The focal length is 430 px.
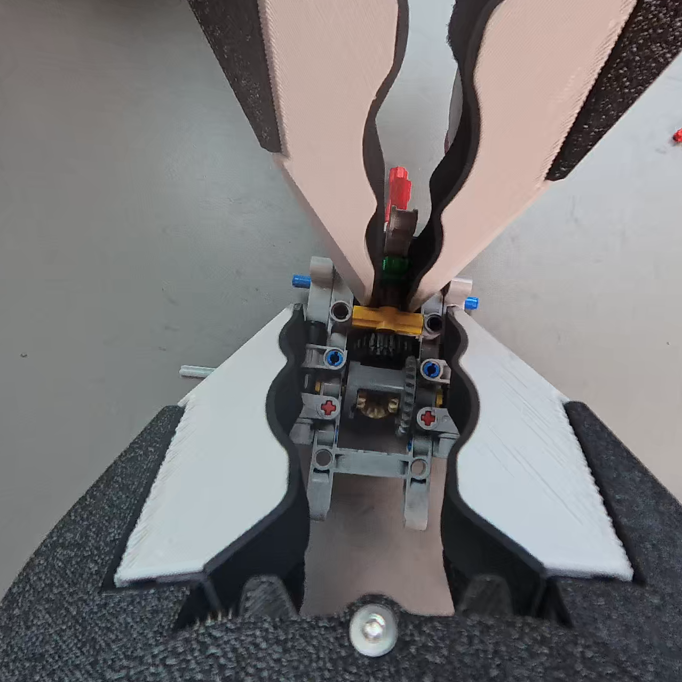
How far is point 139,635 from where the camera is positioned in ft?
0.184

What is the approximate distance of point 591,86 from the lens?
0.080 metres

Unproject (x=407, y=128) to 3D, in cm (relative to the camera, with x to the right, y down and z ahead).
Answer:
(3.0, -9.1, 18.5)

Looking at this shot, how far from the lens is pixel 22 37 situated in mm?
206

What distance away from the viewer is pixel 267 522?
2.69 inches

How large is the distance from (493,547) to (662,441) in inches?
5.31

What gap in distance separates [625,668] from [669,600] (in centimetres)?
1.6

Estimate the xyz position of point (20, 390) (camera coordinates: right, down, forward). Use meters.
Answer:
(-0.122, 0.019, 0.178)

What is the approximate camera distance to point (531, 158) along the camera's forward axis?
0.092m

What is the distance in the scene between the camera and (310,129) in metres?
0.092

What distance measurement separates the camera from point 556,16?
0.072 meters

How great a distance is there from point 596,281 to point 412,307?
85 mm

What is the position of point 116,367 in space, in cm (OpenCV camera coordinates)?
(-8.6, 1.1, 17.7)

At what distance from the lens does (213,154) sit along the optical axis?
0.623 feet

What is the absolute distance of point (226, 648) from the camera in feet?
0.165
